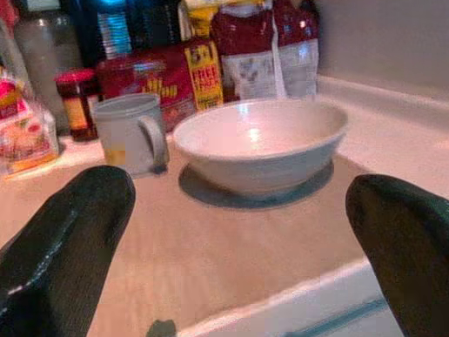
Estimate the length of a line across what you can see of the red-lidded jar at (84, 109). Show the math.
True size: about 10.7 cm
Opposite edges: (73, 70), (94, 139)
Size in the image = sqrt((94 - 73)^2 + (139 - 70)^2) = 72 px
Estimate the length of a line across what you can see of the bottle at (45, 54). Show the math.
True size: about 8.5 cm
Opposite edges: (24, 62), (76, 43)
Size in the image = sqrt((76 - 24)^2 + (62 - 43)^2) = 55 px
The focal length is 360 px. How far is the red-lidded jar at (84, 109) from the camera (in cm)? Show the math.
Depth = focal length * true size / size in the image = 360 * 10.7 / 72 = 53.5 cm
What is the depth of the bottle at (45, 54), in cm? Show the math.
Depth = focal length * true size / size in the image = 360 * 8.5 / 55 = 55.6 cm
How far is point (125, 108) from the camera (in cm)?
41.4
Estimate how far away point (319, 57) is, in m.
0.57
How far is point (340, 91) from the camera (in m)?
0.52
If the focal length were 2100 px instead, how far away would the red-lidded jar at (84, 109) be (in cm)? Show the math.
Depth = focal length * true size / size in the image = 2100 * 10.7 / 72 = 312.1 cm
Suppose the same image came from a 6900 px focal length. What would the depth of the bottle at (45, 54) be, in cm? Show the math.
Depth = focal length * true size / size in the image = 6900 * 8.5 / 55 = 1066.4 cm
